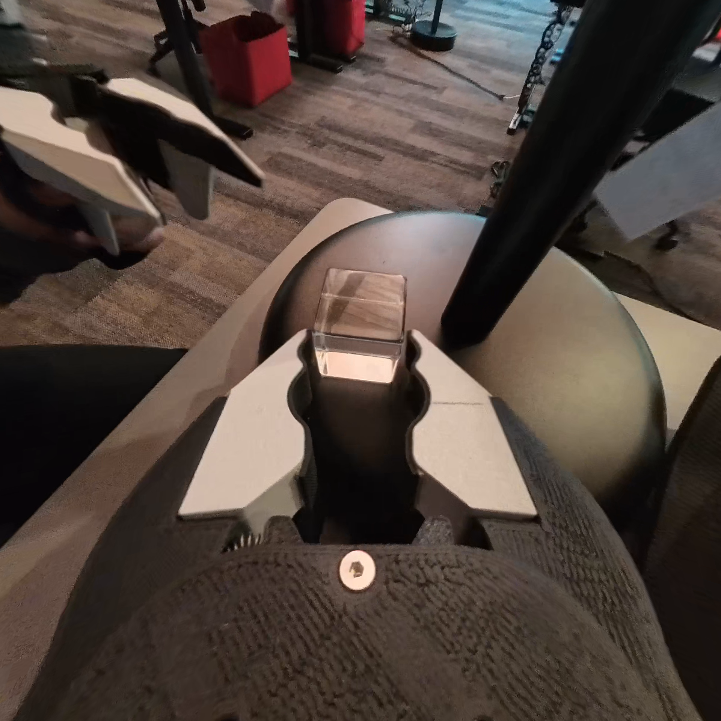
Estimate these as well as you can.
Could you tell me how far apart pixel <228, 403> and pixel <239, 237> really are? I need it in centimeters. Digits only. 134.4
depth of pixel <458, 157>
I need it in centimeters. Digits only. 164.8
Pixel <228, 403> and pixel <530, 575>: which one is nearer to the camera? pixel <530, 575>
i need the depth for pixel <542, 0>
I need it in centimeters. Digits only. 334.9
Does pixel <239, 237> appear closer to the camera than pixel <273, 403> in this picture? no
